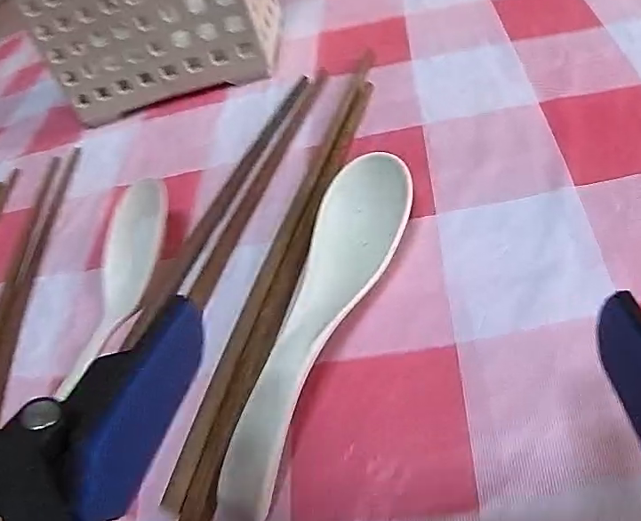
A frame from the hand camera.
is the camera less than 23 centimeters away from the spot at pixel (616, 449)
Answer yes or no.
yes

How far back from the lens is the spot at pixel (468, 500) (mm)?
146 millimeters

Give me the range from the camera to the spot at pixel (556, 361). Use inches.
6.4 inches

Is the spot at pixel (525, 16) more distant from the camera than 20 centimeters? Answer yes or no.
yes

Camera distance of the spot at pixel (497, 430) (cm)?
15.6 centimeters

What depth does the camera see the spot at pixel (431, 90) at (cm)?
26.5 centimeters

